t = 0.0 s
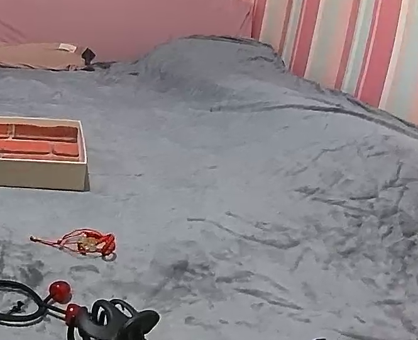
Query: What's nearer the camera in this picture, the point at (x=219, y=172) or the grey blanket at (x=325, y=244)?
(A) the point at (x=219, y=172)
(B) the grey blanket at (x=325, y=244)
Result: B
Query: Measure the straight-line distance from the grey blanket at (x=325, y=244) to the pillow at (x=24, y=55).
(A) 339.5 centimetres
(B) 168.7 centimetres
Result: B
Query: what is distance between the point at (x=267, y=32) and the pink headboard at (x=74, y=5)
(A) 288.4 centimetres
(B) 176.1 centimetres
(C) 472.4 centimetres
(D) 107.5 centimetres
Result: D
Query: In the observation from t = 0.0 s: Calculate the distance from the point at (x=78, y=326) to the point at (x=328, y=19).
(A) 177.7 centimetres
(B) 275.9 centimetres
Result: A
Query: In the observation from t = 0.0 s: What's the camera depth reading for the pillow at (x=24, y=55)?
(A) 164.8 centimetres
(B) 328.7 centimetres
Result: A
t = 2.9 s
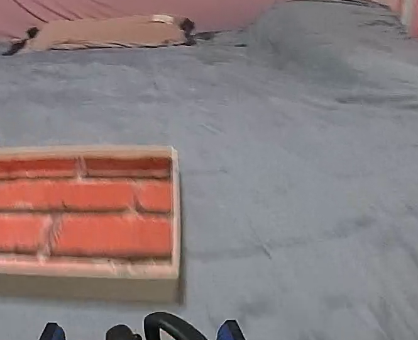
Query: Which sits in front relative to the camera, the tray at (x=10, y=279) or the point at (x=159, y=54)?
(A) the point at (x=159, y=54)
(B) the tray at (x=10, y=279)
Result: B
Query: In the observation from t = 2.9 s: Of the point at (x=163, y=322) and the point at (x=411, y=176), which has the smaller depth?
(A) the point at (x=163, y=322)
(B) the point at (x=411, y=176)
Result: A
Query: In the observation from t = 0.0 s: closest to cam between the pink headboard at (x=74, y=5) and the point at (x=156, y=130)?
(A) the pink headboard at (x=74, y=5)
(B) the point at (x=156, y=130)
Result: B
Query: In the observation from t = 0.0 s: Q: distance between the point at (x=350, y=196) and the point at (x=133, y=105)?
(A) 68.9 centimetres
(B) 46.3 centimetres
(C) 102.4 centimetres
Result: A
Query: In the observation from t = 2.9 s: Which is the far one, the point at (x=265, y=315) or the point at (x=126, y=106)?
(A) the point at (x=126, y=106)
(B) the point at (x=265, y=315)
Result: A
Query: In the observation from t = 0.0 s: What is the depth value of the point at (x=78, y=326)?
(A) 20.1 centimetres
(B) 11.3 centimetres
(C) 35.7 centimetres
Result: A
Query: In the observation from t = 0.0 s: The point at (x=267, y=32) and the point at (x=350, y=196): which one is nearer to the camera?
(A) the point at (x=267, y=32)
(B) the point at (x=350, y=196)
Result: B
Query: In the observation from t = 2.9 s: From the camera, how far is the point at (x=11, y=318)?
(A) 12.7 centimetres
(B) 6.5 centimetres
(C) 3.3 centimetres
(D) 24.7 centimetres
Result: D
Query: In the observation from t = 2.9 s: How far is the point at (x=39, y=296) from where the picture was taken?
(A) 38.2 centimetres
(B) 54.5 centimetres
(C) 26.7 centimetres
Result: C
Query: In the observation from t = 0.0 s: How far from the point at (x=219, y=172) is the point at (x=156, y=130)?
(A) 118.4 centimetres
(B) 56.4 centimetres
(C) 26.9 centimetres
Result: C
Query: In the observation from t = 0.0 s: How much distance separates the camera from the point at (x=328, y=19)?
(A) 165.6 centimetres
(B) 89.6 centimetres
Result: A
